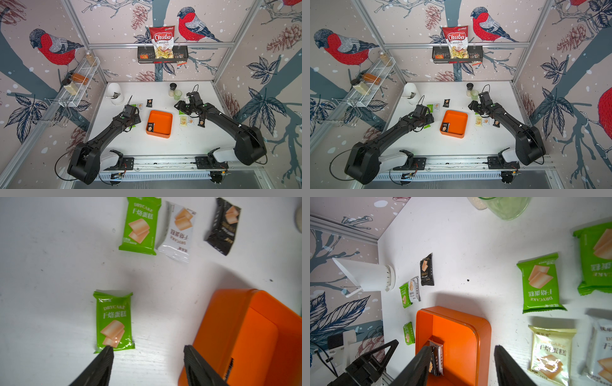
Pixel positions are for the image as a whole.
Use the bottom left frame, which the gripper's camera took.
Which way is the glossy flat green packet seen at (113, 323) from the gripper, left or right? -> Left
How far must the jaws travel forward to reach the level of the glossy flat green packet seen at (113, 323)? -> About 4 cm
